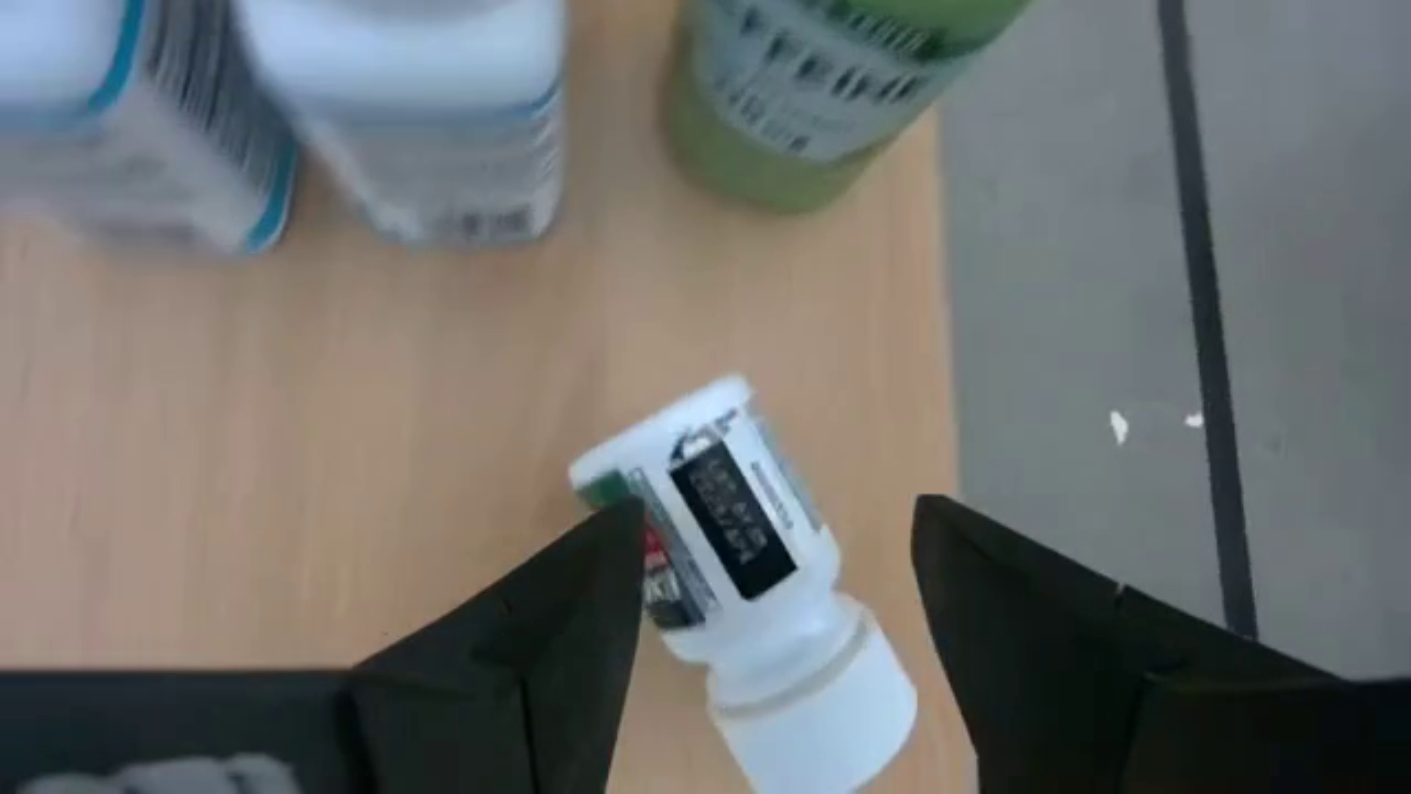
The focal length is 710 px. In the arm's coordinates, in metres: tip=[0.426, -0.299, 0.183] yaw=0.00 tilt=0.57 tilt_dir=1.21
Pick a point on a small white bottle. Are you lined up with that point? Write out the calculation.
Small white bottle: at (739, 561)
Where the gripper would land: (766, 519)
Offset right in the image ≈ -0.004 m
Offset up in the image ≈ -0.006 m
Image right, in the arm's axes = (cos(yaw), sin(yaw)) = (cos(0.00), sin(0.00)) = (1.000, 0.000)
Image up, in the arm's axes = (-sin(yaw), cos(yaw)) = (0.000, 1.000)
Move = offset right × image right + offset up × image up = -0.004 × (1.000, 0.000) + (-0.006) × (0.000, 1.000) = (-0.004, -0.006) m
Goal = tip + move = (0.426, -0.299) + (-0.004, -0.006) = (0.422, -0.305) m
Distance to move = √((-0.004)² + (-0.006)²) = 0.007 m
Lined up (within 0.02 m)? 0.007 < 0.02, so yes
